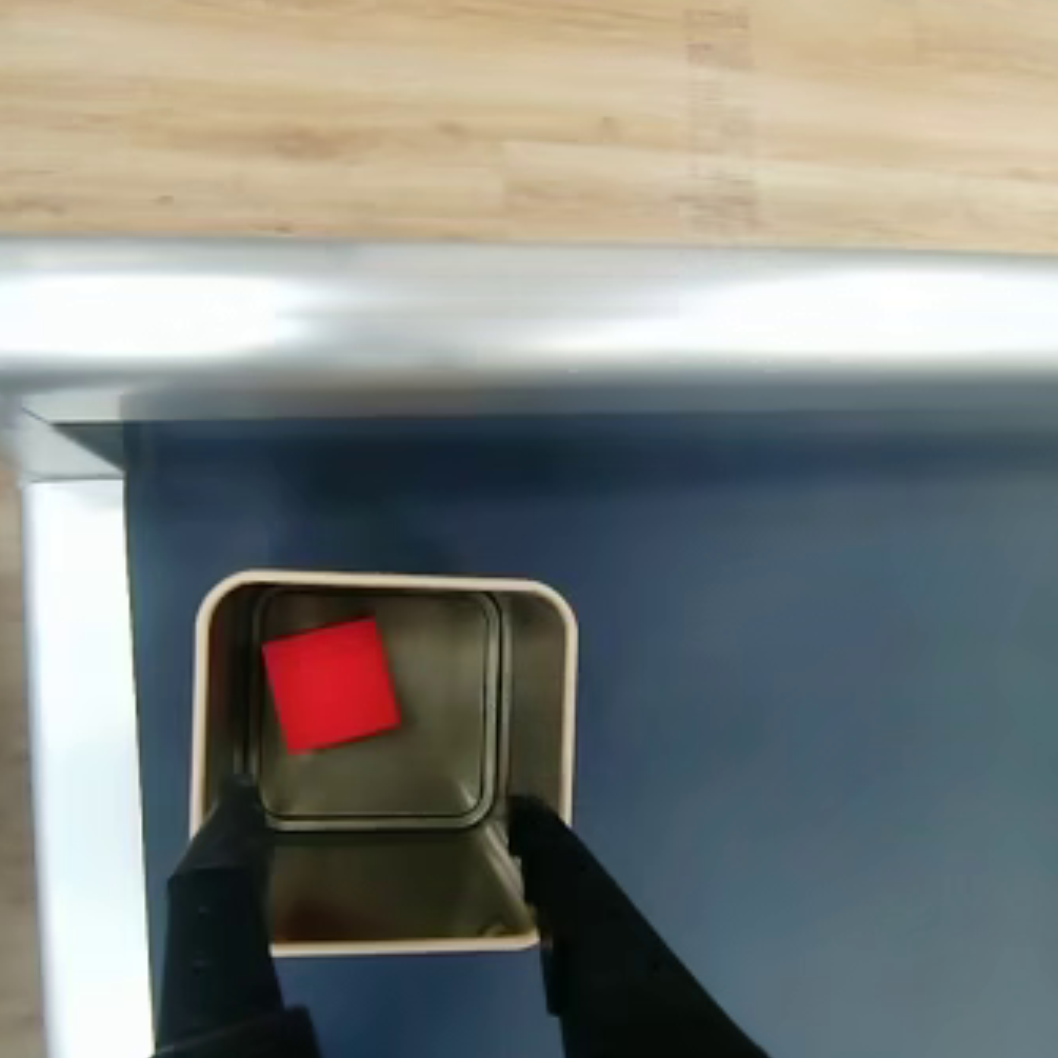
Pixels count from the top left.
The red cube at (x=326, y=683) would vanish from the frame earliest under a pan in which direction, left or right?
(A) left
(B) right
(B)
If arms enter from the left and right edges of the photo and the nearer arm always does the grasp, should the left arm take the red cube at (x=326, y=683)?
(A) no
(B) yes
(B)
